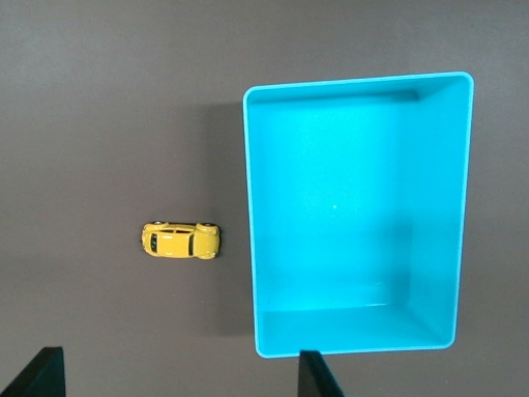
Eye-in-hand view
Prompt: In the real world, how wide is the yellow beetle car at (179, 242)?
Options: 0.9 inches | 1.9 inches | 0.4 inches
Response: 1.9 inches

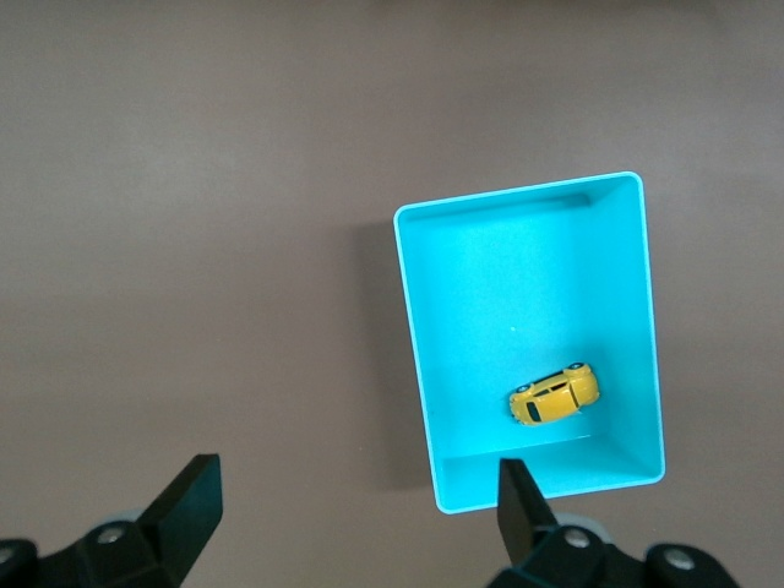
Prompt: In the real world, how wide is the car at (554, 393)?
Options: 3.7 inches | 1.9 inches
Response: 1.9 inches

